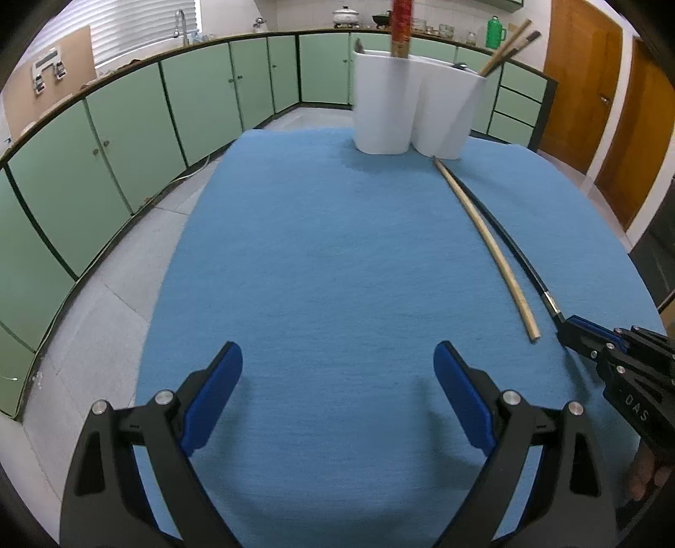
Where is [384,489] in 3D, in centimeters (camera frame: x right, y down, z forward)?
(2.2, 10.1, 9.1)

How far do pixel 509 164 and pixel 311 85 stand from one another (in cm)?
217.1

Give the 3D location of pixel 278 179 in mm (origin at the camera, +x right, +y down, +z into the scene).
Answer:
(-59, -97, 241)

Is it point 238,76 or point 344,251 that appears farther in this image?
point 238,76

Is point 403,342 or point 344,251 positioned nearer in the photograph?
point 403,342

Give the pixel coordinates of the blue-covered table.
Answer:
[320, 261]

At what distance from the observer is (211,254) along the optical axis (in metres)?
0.181

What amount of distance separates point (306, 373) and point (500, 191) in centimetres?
27.2

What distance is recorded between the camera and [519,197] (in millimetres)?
238

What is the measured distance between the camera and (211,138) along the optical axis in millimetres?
1231

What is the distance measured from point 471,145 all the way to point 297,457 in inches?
16.63

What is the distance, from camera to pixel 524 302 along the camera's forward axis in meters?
0.148

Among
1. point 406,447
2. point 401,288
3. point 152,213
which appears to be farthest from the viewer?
point 152,213

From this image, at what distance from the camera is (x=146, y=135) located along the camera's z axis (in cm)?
82.5

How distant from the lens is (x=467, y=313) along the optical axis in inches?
5.89

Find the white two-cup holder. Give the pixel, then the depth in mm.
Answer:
(416, 100), 211 mm

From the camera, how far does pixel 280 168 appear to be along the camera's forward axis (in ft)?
0.836

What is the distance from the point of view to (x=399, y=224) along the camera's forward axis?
0.199 meters

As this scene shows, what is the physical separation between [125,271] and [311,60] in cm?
205.6
